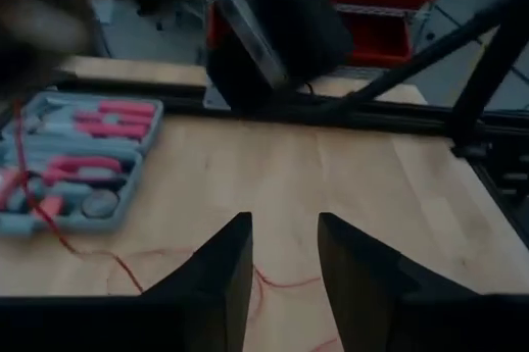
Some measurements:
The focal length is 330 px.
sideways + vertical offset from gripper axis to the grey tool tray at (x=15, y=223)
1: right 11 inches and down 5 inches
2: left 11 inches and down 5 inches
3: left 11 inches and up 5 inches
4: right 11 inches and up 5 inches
2: left 11 inches and down 5 inches
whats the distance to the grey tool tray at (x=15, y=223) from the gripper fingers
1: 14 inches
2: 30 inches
1: 14 inches
